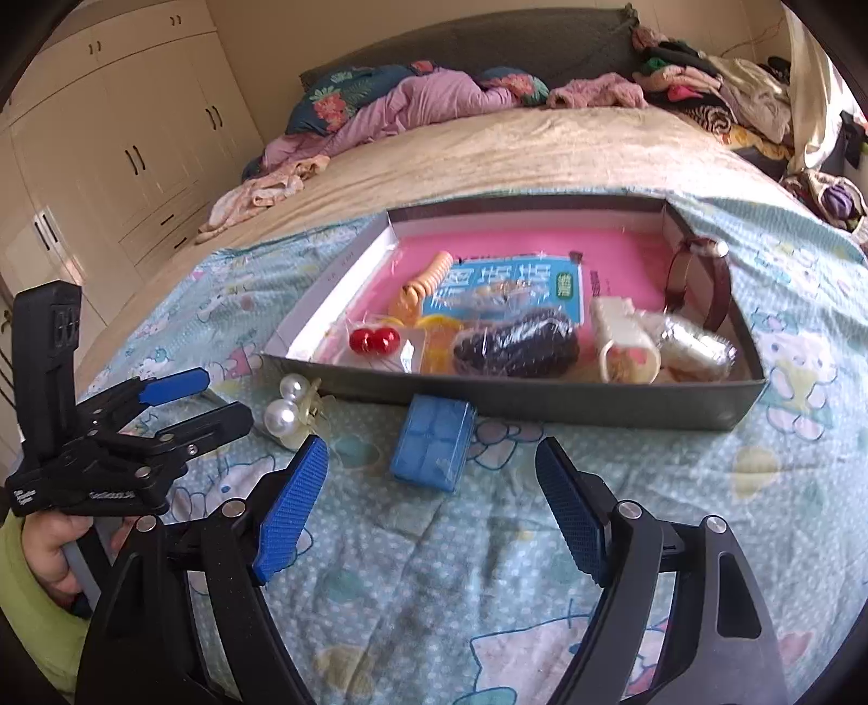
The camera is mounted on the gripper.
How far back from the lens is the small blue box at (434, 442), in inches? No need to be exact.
From the viewpoint of this photo, the small blue box at (434, 442) is 6 in away.
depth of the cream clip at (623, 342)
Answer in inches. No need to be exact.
Seen from the camera, the cream clip at (623, 342) lies at a depth of 5 in.
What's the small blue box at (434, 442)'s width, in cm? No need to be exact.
The estimated width of the small blue box at (434, 442) is 3 cm.
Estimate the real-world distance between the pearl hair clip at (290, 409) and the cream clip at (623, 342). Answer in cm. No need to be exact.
The Euclidean distance from the pearl hair clip at (290, 409) to the cream clip at (623, 342) measures 18 cm.
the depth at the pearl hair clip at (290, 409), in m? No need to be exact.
The pearl hair clip at (290, 409) has a depth from the camera of 0.18 m.
